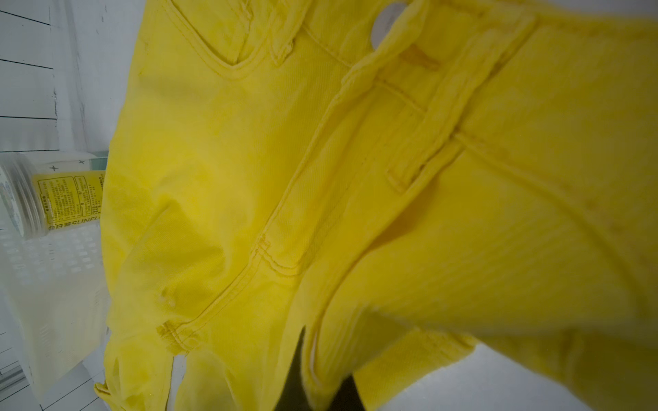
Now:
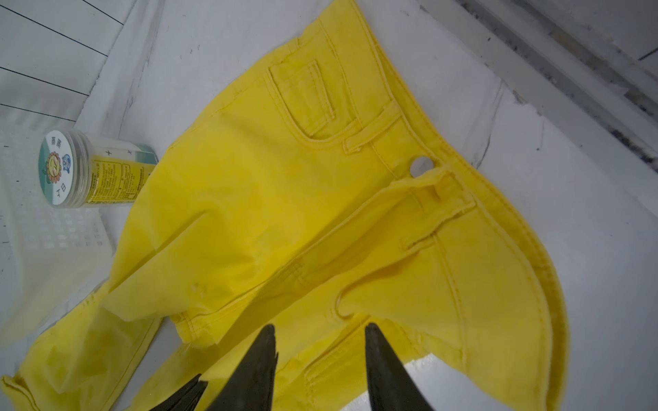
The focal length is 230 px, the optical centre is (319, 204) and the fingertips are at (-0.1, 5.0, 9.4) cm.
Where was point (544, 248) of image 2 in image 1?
out of view
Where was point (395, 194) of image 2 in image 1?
[355, 99]
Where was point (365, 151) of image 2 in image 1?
[300, 46]
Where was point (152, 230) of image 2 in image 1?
[123, 240]
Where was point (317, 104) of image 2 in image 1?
[226, 7]
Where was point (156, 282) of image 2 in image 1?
[130, 296]
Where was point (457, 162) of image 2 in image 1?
out of view
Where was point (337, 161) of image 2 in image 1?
[268, 81]
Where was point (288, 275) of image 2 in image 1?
[259, 261]
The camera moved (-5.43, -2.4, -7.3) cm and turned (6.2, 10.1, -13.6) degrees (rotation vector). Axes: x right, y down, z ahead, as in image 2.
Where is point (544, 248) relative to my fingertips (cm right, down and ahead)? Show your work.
Same point in image 1: out of view, so can't triangulate
Depth by eye ≈ 15.6 cm
Right of the camera ≈ 15.4 cm
Down from the camera ≈ 2.8 cm
Offset = (right, down, depth) - fingertips = (15.4, 2.8, 15.6) - (-0.1, 5.0, 9.4) = (15.5, -2.2, 6.2) cm
Between the fingers? no
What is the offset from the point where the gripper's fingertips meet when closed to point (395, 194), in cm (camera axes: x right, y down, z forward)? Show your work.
Same point in image 1: (355, 99)
Lens distortion: small
With the camera's turn undone = (355, 99) rotated by (-6.2, -10.1, 13.6) degrees = (333, 135)
Disparity in x = 333 - 395 = -62 px
Pixels from centre = 333 - 319 = 14 px
Depth = (focal length × move right - pixels from centre × move ahead) / disparity = (230 × (-5.43) - 14 × (-7.3)) / (-62) = (-1248.9 - (-102.2)) / (-62) = -1146.7 / (-62) = 18.5 cm
Right of the camera = (x - centre x) × depth / focal length = (395 - 319) × 18.5 / 230 = 6.1 cm
Down from the camera = (y - centre y) × depth / focal length = (194 - 204) × 18.5 / 230 = -0.8 cm
Offset = (right, down, depth) - fingertips = (6.1, -0.8, 18.5) - (-0.1, 5.0, 9.4) = (6.2, -5.8, 9.1) cm
Between the fingers? no
